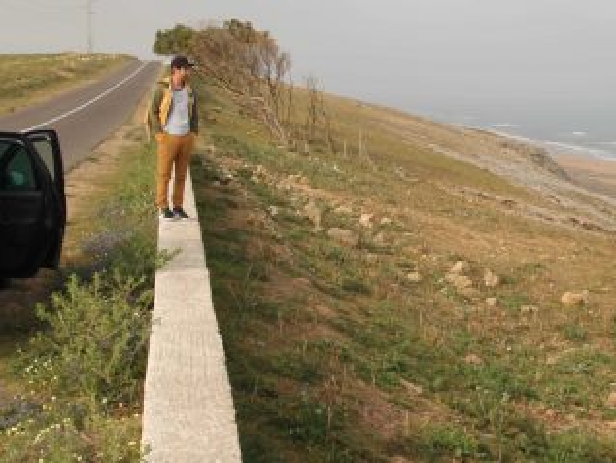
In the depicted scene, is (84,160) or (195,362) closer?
(195,362)

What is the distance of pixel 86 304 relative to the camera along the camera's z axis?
6.47m

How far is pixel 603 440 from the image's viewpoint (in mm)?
7859

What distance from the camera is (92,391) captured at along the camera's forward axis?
18.9ft

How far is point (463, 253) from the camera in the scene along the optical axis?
15.3 meters

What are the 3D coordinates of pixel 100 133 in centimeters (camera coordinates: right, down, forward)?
(-600, -289, 2544)

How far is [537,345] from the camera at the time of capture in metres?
10.9

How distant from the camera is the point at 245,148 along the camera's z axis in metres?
23.5

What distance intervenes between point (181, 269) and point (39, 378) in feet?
6.53

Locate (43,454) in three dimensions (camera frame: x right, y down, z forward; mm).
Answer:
(-1346, 1124, 4739)

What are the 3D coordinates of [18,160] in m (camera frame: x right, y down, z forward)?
(-2.74, -0.69, 8.42)

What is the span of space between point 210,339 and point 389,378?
7.70 ft

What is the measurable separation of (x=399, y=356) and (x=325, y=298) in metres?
1.76

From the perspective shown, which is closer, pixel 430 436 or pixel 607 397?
pixel 430 436

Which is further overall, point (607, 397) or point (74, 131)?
point (74, 131)

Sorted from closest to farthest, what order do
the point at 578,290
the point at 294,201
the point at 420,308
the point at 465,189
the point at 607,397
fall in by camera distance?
the point at 607,397 < the point at 420,308 < the point at 578,290 < the point at 294,201 < the point at 465,189

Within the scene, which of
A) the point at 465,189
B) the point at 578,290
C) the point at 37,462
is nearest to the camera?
the point at 37,462

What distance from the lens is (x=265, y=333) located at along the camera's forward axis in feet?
26.0

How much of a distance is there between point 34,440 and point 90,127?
2325cm

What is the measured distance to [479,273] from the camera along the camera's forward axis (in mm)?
13892

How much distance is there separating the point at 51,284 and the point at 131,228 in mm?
1870

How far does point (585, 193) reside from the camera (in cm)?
4731

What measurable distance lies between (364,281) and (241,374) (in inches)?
215
